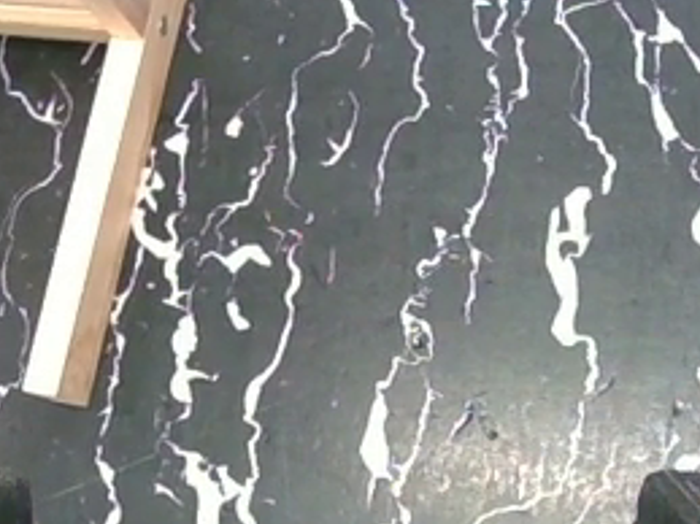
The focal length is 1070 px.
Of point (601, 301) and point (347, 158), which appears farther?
point (347, 158)

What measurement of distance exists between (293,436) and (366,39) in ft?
0.46

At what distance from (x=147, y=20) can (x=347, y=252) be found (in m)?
0.10

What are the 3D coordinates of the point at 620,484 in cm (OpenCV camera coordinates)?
(8.4, 6.9, 32.1)

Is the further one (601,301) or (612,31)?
(612,31)

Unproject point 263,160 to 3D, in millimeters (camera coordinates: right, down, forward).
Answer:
(-30, -34, 375)

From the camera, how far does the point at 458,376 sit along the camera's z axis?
1.117 feet

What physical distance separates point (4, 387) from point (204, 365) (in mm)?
73

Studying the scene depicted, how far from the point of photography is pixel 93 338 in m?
0.36

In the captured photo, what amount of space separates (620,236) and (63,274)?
0.18m

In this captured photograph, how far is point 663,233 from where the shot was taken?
34.0 centimetres

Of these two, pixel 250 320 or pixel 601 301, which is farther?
pixel 250 320

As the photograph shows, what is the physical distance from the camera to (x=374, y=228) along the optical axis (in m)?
0.36

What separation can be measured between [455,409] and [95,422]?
0.402 feet

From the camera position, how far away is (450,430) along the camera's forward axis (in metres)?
0.34

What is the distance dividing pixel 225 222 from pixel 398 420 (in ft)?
0.30

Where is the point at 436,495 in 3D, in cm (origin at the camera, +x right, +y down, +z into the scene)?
(2.7, 7.4, 33.1)

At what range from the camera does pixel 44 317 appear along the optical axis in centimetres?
34.8

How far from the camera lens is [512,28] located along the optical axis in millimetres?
370

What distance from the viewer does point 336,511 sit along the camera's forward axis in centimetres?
33.6

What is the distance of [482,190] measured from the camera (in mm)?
356
